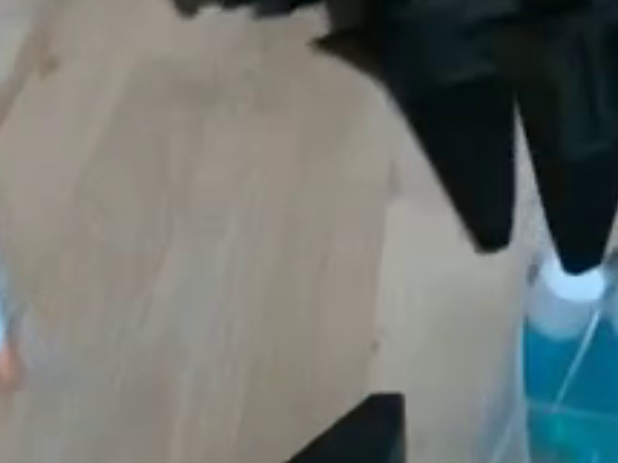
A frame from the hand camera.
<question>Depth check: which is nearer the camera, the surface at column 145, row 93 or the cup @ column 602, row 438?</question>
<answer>the cup @ column 602, row 438</answer>
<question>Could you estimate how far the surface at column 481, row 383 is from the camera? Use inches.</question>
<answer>15.0 inches</answer>
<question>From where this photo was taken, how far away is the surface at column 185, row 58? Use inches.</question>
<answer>20.5 inches</answer>
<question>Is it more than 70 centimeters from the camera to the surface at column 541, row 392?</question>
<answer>no</answer>
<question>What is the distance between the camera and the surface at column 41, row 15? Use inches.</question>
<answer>20.9 inches</answer>
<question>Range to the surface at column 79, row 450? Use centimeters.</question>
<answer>34.3 centimeters</answer>
